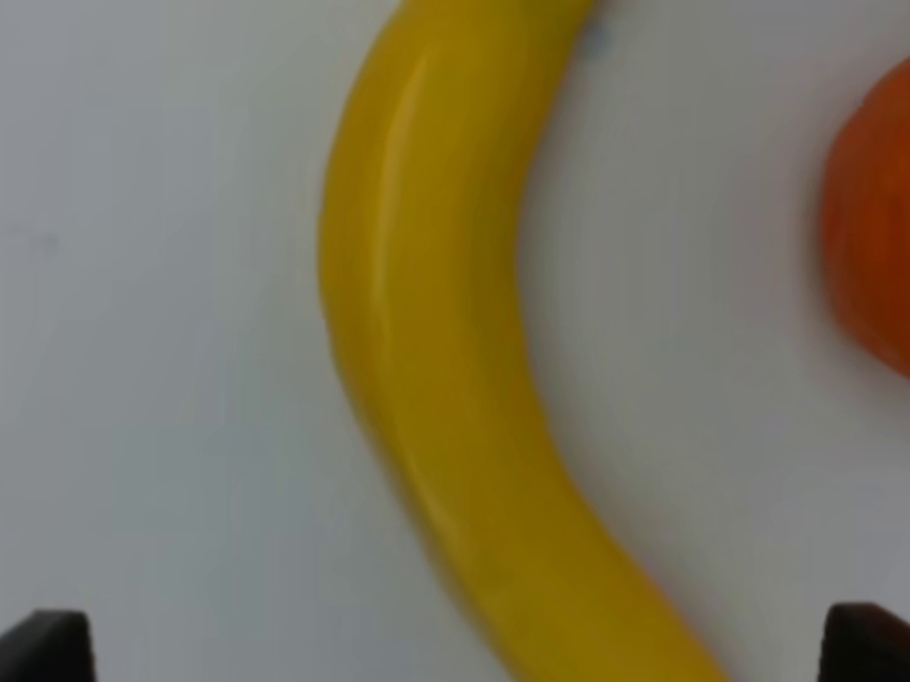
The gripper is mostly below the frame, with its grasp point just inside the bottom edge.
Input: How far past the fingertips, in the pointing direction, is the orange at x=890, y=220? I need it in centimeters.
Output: 8.0 centimeters
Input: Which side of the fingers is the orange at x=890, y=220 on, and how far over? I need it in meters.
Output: 0.077 meters right
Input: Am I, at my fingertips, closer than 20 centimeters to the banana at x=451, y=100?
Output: yes
